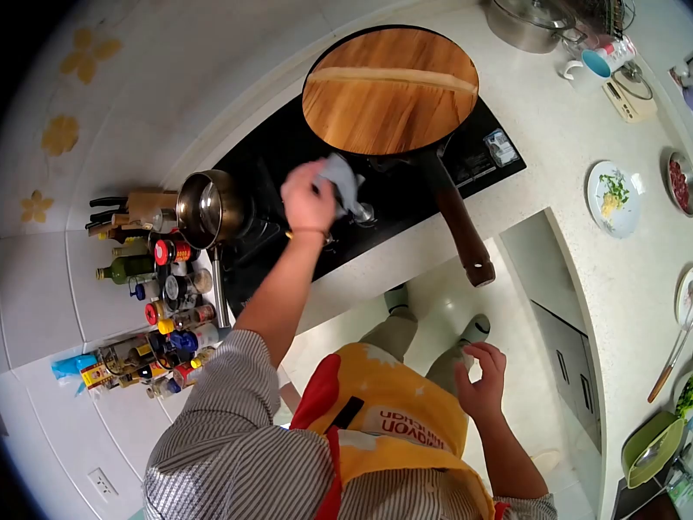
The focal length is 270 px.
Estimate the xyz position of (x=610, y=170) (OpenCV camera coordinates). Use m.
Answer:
(0.594, -0.228, 0.362)

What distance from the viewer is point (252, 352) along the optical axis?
341 millimetres

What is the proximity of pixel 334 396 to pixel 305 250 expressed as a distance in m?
0.363

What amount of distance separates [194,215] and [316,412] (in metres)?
0.541

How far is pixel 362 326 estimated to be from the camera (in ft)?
4.570

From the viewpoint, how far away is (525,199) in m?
0.443

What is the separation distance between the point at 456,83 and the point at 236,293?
719mm

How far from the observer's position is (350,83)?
38.9cm

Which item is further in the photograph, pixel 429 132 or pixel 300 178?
pixel 300 178

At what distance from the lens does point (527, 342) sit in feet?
3.759

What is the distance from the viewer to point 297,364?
5.197 ft

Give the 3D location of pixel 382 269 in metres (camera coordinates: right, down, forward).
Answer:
(0.071, 0.018, 0.534)

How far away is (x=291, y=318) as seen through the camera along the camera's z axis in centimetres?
41.9

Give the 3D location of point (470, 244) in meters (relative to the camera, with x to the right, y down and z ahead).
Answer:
(0.141, -0.019, 0.284)

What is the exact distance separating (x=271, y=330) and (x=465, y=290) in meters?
1.101

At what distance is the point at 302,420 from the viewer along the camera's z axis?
527 millimetres

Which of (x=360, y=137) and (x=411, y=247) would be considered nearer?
(x=360, y=137)

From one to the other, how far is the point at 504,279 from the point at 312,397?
3.714 feet

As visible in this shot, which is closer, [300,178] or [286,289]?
[286,289]

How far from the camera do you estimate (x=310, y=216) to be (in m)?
0.434

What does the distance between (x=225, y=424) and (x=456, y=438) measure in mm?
551
